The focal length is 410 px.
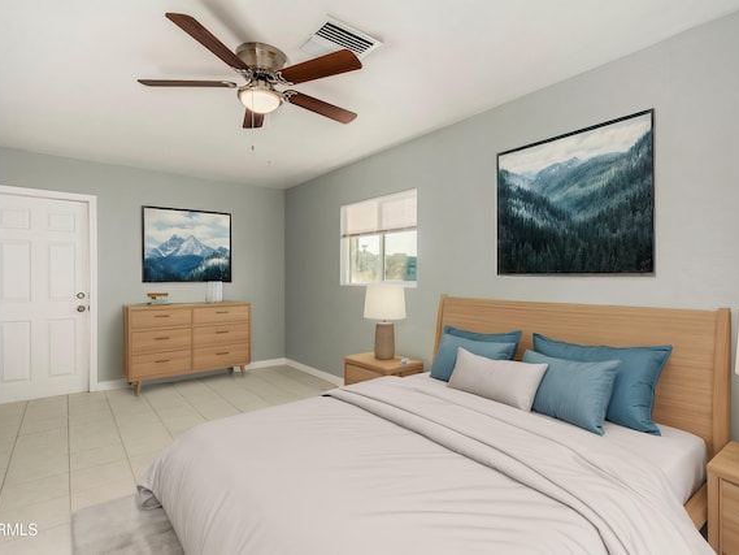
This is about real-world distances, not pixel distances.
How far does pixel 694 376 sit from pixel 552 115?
1787mm

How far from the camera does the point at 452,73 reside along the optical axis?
2602 millimetres

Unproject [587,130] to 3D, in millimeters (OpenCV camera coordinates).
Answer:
(1370, -923, 2592)

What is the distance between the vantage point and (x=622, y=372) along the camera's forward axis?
2.12m

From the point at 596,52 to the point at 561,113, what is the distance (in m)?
0.41

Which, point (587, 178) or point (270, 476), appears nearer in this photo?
point (270, 476)

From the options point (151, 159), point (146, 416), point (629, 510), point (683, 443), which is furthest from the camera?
point (151, 159)

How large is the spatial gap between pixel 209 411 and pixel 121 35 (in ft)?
10.3

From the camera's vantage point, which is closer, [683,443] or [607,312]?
[683,443]

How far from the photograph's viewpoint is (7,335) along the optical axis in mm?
4084

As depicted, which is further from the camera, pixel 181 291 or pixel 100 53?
pixel 181 291

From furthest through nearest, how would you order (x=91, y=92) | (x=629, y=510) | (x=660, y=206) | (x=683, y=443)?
(x=91, y=92)
(x=660, y=206)
(x=683, y=443)
(x=629, y=510)

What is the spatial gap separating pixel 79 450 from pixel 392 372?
8.05 ft

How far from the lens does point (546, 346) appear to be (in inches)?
101

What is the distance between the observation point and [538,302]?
9.40 feet

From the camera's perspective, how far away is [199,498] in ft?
5.21

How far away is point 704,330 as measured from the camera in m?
2.11

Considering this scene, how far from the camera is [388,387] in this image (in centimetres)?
254

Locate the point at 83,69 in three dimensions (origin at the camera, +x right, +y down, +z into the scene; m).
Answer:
(-1.80, -1.31, 2.52)

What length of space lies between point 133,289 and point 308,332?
86.1 inches

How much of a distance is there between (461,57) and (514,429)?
6.77 ft

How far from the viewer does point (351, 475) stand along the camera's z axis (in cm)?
149

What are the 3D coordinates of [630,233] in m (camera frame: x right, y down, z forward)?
(1.52, -0.26, 2.41)
